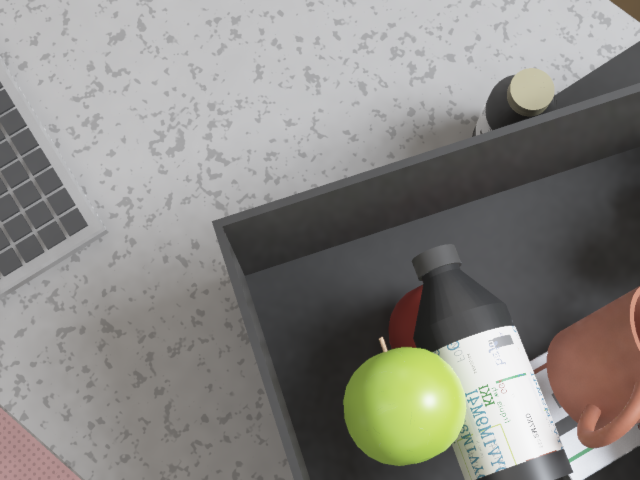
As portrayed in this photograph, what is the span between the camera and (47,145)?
76.3 cm

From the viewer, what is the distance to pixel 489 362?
1.947 feet

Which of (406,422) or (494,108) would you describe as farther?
(494,108)

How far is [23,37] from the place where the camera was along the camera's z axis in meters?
0.797

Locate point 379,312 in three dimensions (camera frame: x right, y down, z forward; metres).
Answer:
(0.045, 0.055, 0.743)

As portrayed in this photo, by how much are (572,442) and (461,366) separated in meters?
0.151

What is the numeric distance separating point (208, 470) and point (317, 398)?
96 mm

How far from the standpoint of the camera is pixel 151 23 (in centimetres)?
79.9

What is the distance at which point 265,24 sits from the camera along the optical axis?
0.798 m

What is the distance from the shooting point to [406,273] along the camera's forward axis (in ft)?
2.457

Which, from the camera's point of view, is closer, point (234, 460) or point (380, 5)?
point (234, 460)

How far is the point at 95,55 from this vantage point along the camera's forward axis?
2.602ft

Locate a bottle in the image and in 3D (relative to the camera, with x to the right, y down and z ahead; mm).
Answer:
[487, 375], at (101, 81, 591)

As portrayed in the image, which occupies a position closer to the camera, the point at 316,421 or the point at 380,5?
the point at 316,421

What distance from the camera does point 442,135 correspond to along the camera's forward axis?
77.7cm

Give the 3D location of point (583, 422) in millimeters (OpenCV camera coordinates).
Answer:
(158, 110, 591)

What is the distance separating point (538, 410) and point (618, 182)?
0.247 m

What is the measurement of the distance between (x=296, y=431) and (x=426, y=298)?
6.54 inches
